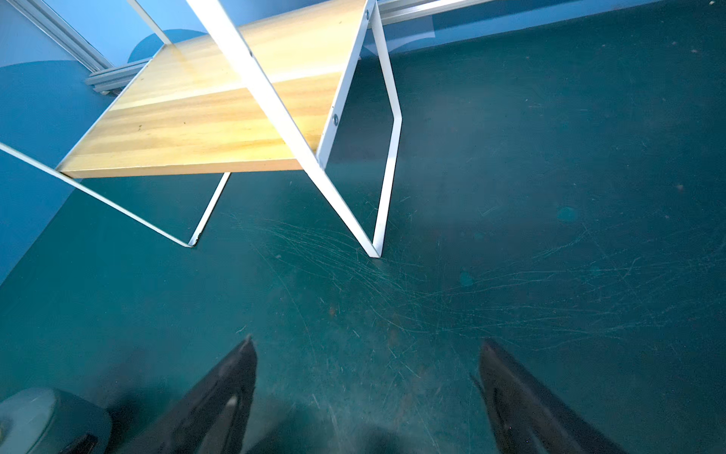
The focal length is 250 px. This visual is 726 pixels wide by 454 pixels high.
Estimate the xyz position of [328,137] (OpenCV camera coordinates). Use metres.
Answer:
(-0.022, -0.053, 0.176)

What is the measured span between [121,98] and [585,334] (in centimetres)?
54.1

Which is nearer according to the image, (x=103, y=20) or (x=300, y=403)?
(x=300, y=403)

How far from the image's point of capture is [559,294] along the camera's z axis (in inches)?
9.06

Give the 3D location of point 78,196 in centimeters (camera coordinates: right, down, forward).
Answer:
(-61.5, -4.4, 55.1)

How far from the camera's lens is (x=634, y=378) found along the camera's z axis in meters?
0.191

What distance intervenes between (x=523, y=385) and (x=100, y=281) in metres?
0.568

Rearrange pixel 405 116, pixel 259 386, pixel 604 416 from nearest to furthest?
pixel 604 416
pixel 259 386
pixel 405 116

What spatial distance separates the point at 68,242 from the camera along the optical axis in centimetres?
47.7

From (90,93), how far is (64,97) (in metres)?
0.052

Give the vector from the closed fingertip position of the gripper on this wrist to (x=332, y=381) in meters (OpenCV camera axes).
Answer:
(-0.029, 0.096, 0.150)

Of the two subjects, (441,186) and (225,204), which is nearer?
(441,186)

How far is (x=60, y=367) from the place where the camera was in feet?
1.120

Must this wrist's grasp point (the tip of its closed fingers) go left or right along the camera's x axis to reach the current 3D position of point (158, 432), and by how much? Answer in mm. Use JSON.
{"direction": "left", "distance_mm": 51}

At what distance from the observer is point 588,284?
0.227m

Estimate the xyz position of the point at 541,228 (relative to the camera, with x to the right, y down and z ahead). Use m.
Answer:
(0.185, 0.009, 0.261)

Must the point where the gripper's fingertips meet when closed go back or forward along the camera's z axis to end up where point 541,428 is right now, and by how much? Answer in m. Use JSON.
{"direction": "back", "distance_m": 0.031}

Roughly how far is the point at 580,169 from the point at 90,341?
0.653 meters

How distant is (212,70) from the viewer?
0.276 m

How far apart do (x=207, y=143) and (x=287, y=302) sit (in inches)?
7.01

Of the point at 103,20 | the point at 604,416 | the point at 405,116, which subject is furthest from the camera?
the point at 103,20

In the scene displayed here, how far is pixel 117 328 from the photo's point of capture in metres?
0.348

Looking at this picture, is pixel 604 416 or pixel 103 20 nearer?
pixel 604 416

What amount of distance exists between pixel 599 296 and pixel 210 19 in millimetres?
321

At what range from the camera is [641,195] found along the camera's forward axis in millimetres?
250

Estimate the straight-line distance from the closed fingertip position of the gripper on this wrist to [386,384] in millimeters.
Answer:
166

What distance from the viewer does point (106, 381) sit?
0.313 metres
